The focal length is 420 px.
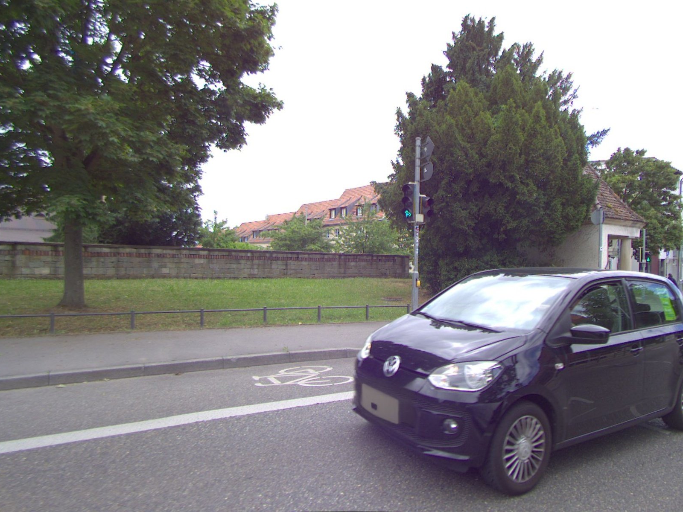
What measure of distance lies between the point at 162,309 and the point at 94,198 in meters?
2.97

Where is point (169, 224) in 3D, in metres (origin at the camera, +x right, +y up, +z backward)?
(-6.93, 1.23, -17.12)

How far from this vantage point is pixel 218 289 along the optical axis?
1317 cm

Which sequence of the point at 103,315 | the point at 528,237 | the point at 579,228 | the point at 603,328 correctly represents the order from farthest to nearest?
the point at 579,228
the point at 528,237
the point at 103,315
the point at 603,328

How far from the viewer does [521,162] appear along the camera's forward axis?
1223 cm

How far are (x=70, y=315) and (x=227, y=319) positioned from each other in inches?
116

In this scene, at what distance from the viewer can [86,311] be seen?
8616 mm

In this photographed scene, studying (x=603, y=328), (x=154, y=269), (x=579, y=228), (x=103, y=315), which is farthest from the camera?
(x=154, y=269)

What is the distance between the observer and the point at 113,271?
16116mm

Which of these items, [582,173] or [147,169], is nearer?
[147,169]

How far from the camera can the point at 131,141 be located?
23.4ft

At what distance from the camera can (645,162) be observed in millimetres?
28355

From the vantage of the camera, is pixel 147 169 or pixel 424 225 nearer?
pixel 147 169

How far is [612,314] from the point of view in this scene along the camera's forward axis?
336 cm

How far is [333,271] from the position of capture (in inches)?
844

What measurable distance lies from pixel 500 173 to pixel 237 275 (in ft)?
35.3

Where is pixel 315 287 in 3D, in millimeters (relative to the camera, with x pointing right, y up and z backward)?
(-904, -1082, -14810)

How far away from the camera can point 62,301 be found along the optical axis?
9.08 m

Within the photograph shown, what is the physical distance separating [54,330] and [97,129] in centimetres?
315

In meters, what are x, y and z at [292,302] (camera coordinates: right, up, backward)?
(-1.33, -1.21, -11.44)

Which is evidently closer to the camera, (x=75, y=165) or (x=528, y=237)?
(x=75, y=165)

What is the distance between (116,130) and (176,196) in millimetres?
3283

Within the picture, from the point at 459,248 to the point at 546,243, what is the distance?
12.0ft
